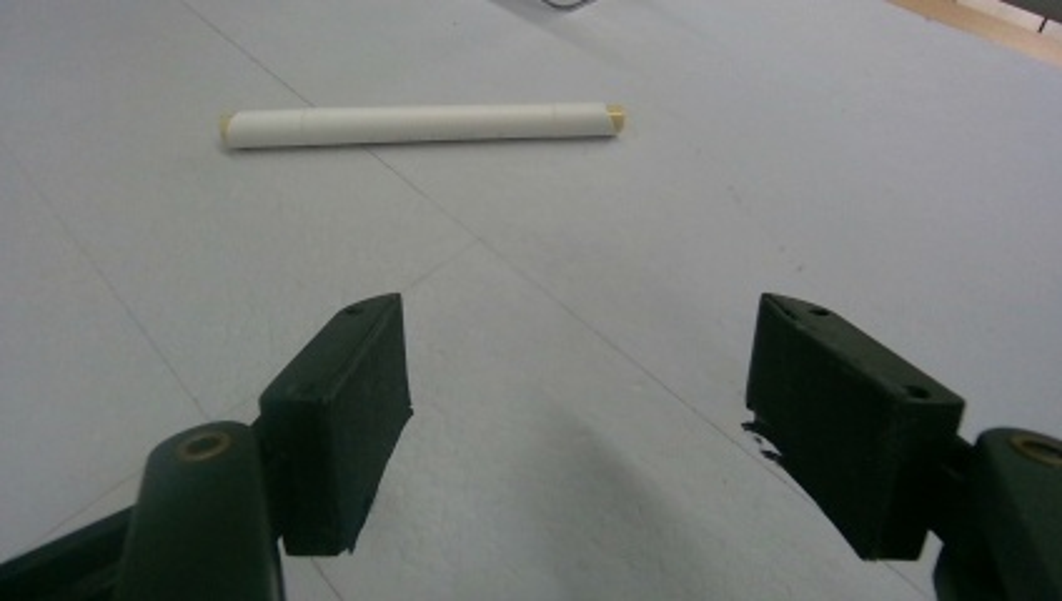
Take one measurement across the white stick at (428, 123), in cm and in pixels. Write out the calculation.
Real span ≈ 14.7 cm
Opposite edges: (221, 131), (624, 117)
Span in pixels = √((624 - 221)² + (131 - 117)²) = 403 px
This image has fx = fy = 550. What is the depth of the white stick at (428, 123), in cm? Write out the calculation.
Distance from the camera = focal length × real span / span in pixels = 550 × 14.7 / 403 = 20.1 cm
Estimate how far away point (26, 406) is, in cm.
13.6
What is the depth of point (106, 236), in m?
0.170
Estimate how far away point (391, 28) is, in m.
0.253
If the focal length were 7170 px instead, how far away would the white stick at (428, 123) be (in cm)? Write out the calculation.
Distance from the camera = focal length × real span / span in pixels = 7170 × 14.7 / 403 = 261.5 cm
